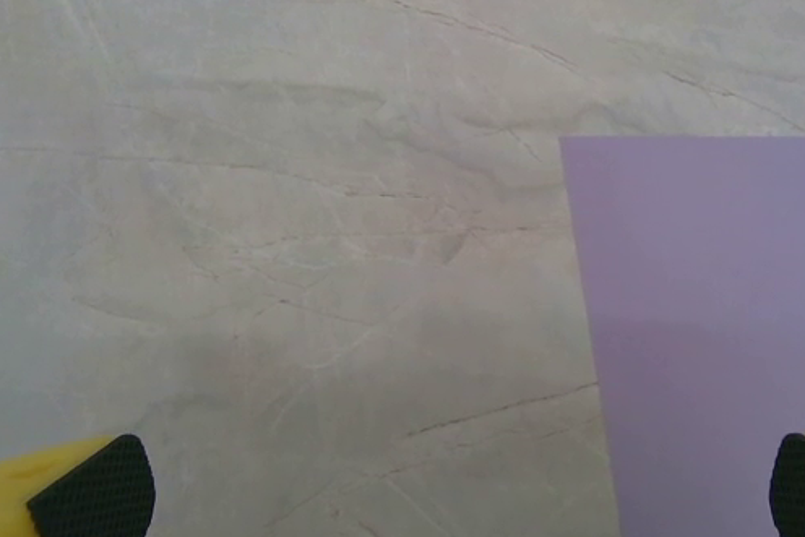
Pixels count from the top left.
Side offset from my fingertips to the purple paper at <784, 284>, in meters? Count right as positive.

+0.089

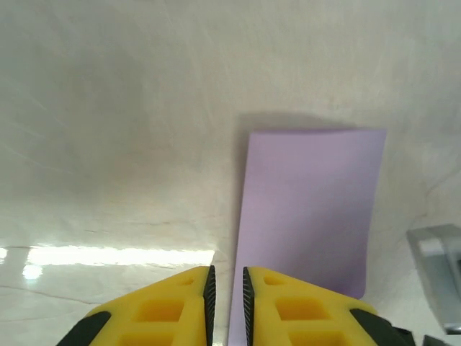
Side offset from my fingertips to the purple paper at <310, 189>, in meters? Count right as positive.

+0.046

